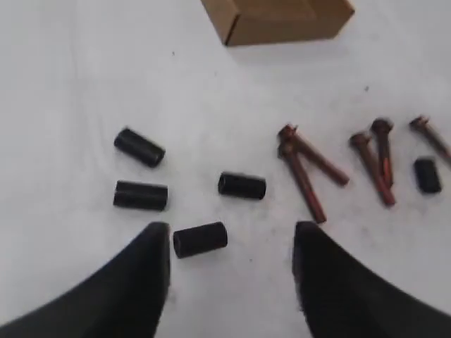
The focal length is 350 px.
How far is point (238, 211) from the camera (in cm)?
26.1
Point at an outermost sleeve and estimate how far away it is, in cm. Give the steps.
Position in the image: (200, 239)
Opposite edges: (174, 245), (226, 234)
Span in the image = sqrt((226 - 174)^2 + (245 - 234)^2) = 53 px
True span: about 3.5 cm
Distance = focal length * true span / span in the image = 350 * 3.5 / 53 = 23.1 cm
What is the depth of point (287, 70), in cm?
35.9
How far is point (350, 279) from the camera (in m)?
0.08
